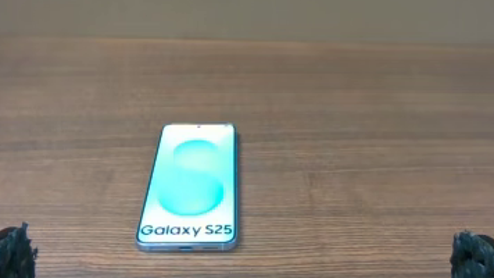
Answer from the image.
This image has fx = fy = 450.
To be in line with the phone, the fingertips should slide 4.5 centimeters to the left.
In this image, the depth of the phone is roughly 33.6 centimeters.
